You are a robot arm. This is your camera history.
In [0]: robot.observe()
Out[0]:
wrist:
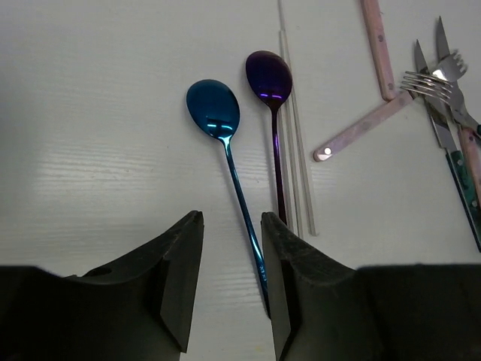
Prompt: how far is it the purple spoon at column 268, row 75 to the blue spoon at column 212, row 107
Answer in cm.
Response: 5.4 centimeters

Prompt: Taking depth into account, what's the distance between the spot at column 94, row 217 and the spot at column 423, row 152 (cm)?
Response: 30.2 centimeters

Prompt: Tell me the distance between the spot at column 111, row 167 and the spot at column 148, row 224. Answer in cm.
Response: 5.0 centimeters

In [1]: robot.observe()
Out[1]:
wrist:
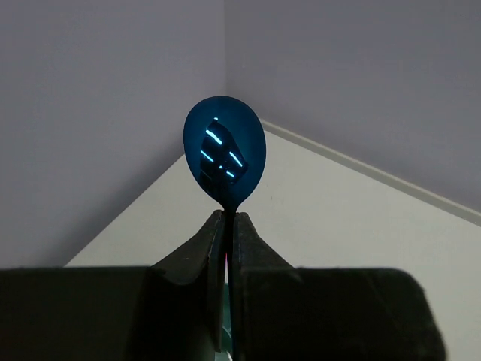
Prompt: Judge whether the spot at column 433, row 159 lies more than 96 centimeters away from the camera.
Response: No

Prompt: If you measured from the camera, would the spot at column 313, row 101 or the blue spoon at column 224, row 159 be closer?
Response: The blue spoon at column 224, row 159

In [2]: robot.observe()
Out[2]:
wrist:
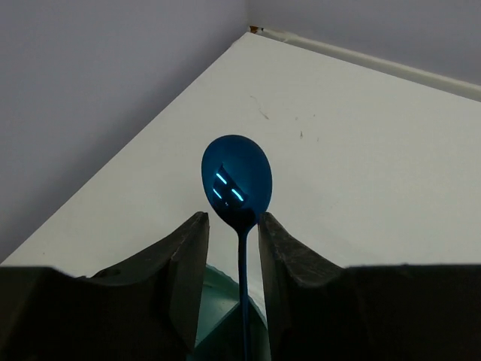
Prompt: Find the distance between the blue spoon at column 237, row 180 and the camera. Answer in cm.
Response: 14.6 centimeters

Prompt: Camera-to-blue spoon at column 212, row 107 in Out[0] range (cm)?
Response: 22.1 centimeters

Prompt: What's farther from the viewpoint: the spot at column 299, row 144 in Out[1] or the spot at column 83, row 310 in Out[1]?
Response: The spot at column 299, row 144 in Out[1]

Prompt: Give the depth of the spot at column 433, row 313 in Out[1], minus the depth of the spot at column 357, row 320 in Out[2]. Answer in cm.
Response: 33.6 centimeters

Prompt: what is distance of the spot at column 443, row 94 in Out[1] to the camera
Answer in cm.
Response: 40.0 centimeters

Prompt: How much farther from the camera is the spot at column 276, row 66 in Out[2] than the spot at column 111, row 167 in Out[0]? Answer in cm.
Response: 19.1 centimeters

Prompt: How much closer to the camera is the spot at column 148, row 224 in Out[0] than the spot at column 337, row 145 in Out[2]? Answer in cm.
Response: 9.7 centimeters

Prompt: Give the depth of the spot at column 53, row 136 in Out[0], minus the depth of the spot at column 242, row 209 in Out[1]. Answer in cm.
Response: -26.3 centimeters

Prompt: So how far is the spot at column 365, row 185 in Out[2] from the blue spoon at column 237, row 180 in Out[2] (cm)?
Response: 18.4 centimeters

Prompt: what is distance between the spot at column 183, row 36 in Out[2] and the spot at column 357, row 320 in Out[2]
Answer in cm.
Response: 44.3 centimeters

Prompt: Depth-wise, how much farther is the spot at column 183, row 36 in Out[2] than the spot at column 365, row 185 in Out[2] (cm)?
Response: 12.2 centimeters

